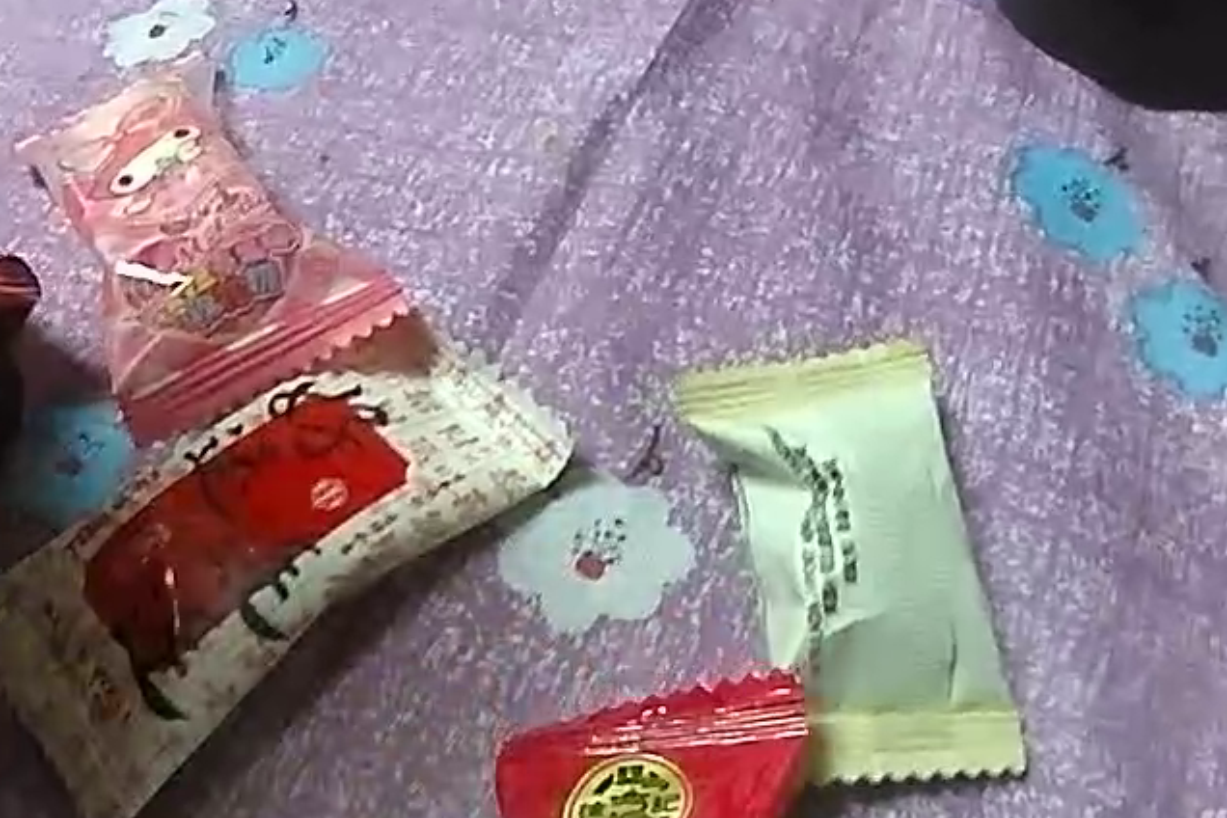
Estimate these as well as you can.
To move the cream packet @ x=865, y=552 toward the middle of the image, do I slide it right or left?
Left
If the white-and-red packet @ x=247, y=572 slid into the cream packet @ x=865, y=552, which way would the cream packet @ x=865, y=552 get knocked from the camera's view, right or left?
Right
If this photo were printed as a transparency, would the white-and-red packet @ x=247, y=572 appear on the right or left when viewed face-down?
Right
